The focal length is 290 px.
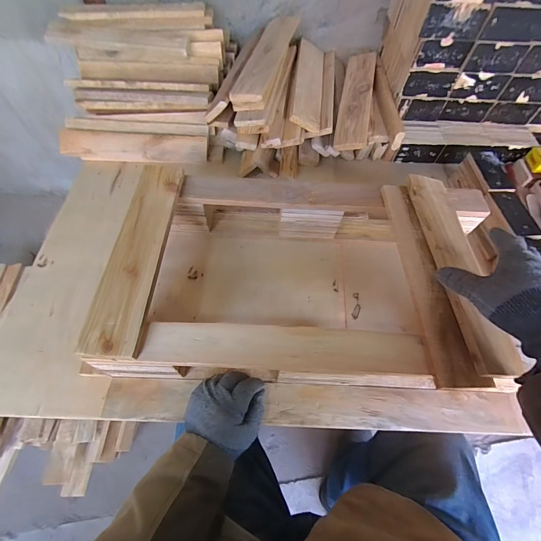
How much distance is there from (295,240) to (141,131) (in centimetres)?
47.9

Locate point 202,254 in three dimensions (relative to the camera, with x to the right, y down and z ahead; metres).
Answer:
(-0.142, -0.033, 0.610)

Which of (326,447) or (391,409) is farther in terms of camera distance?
(326,447)

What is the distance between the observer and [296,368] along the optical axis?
1.312 feet

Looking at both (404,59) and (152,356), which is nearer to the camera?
(152,356)

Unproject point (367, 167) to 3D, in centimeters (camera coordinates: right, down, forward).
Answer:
(25.3, -26.8, 76.3)

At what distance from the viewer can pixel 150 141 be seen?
2.407 ft

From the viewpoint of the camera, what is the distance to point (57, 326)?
0.511 meters

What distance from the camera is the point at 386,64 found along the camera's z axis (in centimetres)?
79.6

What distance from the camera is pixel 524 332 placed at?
30.2 centimetres

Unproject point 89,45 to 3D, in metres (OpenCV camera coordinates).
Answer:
(-0.477, -0.592, 0.773)

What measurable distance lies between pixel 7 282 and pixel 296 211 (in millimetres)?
1283

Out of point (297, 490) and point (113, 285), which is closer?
point (113, 285)

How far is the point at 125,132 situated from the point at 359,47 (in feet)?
2.310

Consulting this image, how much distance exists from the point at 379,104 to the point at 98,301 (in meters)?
0.809

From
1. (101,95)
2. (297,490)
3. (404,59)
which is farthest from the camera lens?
(297,490)

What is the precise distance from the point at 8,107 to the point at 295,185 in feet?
4.483

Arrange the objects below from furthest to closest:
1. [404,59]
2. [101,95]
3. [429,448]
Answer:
[101,95] > [404,59] > [429,448]

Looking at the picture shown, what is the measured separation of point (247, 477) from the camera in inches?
18.94

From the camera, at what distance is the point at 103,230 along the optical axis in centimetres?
61.0

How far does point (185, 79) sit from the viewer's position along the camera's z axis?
763mm

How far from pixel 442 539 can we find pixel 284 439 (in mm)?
602

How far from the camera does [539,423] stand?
295mm
